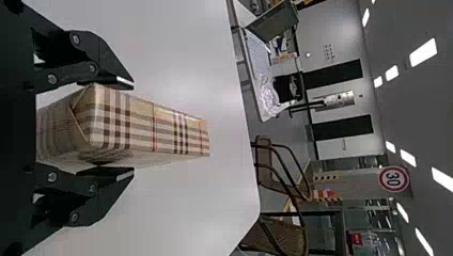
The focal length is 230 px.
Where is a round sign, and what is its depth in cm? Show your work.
Location: (393, 175)
Edges: (393, 166), (393, 192)
Size in the image = 192 − 166 = 26 px
Real size ≈ 46.6 cm
Distance from the camera = focal length × real size / size in the image = 230 × 46.6 / 26 = 412.2 cm
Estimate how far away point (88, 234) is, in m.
0.23
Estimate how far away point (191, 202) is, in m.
0.37
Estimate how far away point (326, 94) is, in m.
9.69
